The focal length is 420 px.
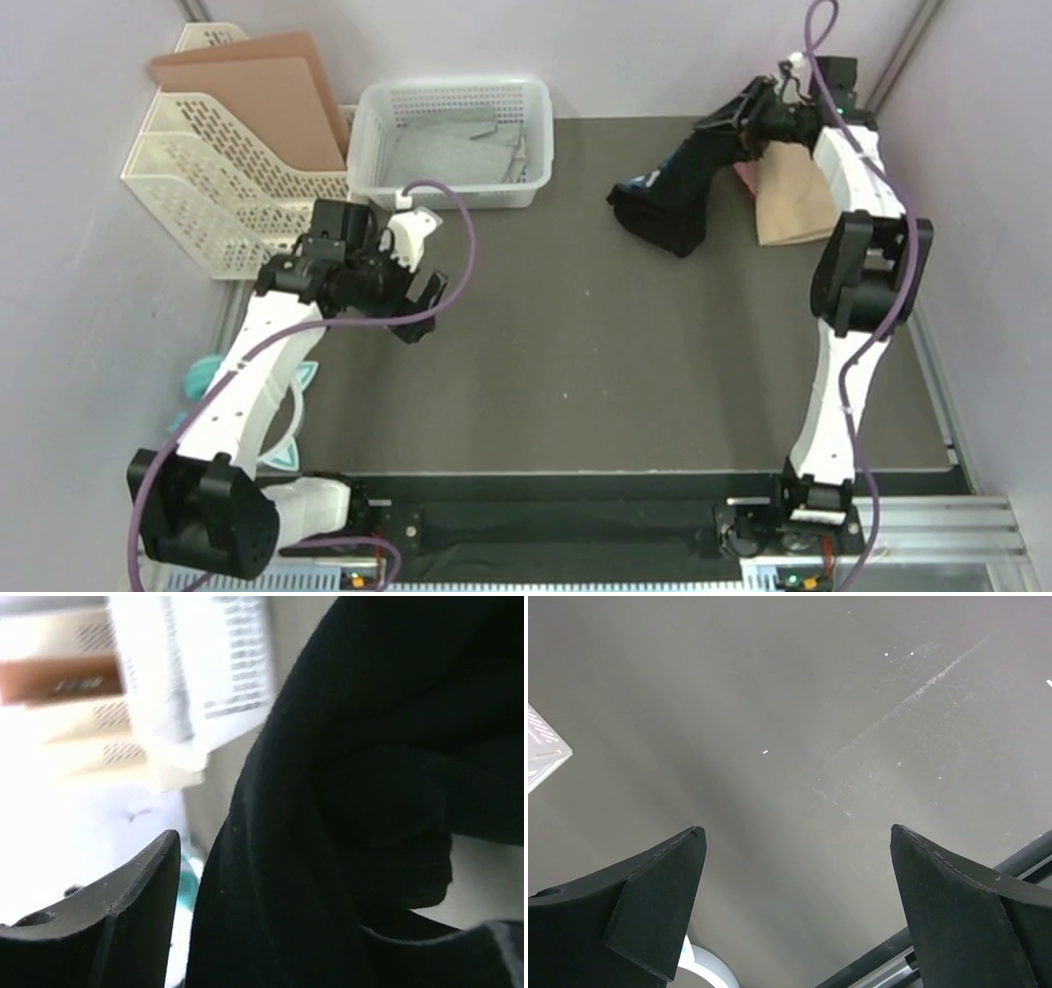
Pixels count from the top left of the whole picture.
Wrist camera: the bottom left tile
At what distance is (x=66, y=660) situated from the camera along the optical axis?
2.060 feet

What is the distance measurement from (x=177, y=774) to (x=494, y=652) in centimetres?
61.5

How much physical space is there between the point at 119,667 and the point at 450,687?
60.8 cm

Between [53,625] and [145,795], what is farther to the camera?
[145,795]

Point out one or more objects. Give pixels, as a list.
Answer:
- black shirt [379, 710]

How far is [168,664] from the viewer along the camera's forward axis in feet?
2.17

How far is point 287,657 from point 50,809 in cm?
70.1

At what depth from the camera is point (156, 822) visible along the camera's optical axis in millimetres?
1002

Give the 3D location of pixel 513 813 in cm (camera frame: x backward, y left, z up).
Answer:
(-16.5, -9.7, -0.8)

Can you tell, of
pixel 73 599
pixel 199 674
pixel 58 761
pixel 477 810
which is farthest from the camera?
pixel 58 761

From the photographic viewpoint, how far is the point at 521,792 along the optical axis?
0.17m

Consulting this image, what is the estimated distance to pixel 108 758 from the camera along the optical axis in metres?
0.87

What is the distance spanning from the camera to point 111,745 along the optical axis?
869 mm

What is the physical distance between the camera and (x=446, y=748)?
0.17 metres

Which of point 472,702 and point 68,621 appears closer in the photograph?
point 472,702

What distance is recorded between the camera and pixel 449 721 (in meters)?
0.17

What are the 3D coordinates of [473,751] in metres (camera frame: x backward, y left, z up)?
(-0.174, -0.086, 0.017)

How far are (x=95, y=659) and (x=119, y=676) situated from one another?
0.145 feet
